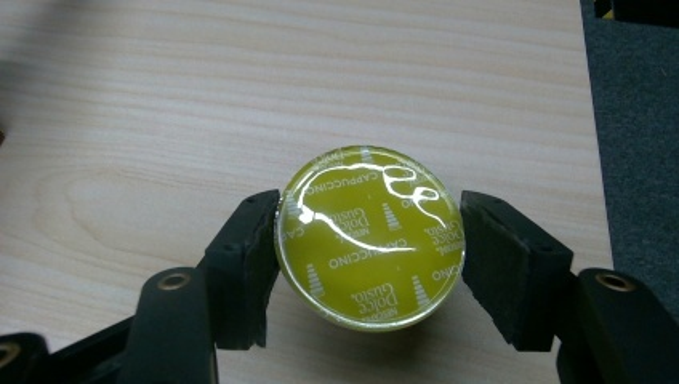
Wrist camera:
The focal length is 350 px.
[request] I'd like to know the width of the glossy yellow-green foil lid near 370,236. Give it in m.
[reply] 0.046 metres
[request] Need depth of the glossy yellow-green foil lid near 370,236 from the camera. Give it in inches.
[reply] 3.2 inches
